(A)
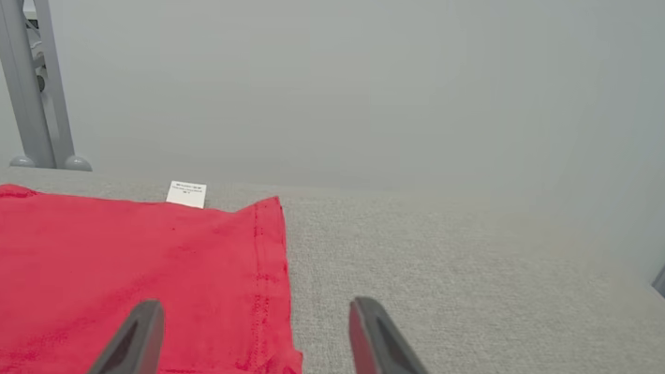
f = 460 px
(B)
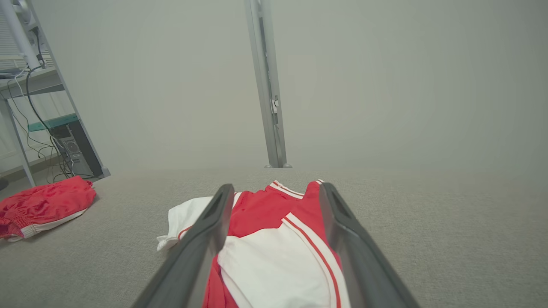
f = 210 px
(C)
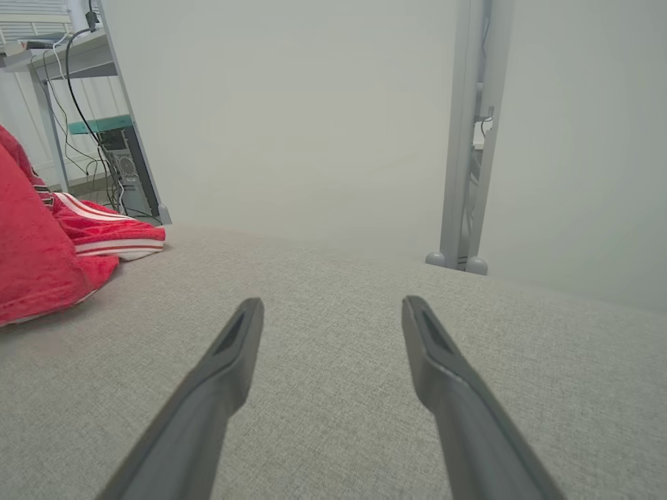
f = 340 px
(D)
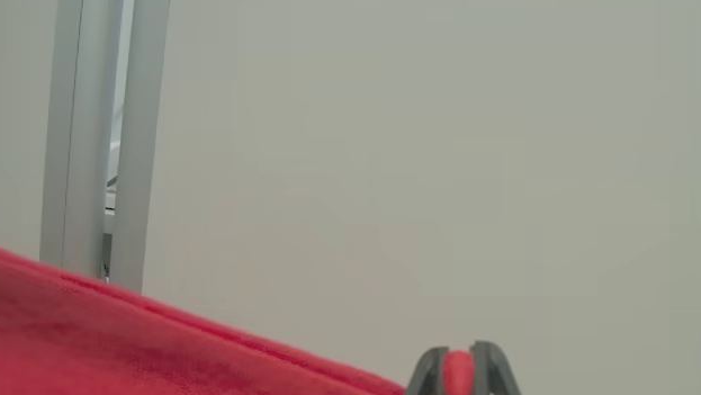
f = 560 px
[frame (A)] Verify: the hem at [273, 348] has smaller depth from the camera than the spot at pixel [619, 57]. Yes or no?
yes

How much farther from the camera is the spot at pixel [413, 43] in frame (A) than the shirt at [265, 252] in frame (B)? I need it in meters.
0.398 meters

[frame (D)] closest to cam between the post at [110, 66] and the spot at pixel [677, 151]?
the spot at pixel [677, 151]

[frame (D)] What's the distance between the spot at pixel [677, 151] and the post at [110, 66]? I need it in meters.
0.402 meters

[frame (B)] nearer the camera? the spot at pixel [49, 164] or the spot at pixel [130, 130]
the spot at pixel [130, 130]

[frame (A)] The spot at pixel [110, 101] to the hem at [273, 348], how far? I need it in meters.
0.523 meters

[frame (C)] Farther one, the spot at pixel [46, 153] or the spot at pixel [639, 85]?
the spot at pixel [46, 153]

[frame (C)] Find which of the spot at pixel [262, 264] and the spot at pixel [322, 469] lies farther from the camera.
the spot at pixel [262, 264]

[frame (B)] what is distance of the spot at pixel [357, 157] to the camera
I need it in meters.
0.717 meters

